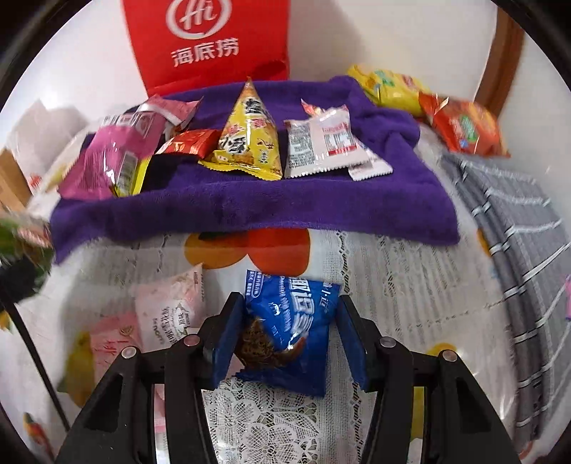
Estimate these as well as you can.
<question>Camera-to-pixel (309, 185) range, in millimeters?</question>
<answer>125 millimeters</answer>
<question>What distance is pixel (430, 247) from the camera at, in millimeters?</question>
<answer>145 millimeters</answer>
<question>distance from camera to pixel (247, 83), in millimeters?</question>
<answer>140 millimeters</answer>
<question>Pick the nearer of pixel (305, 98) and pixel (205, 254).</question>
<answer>Pixel (205, 254)</answer>
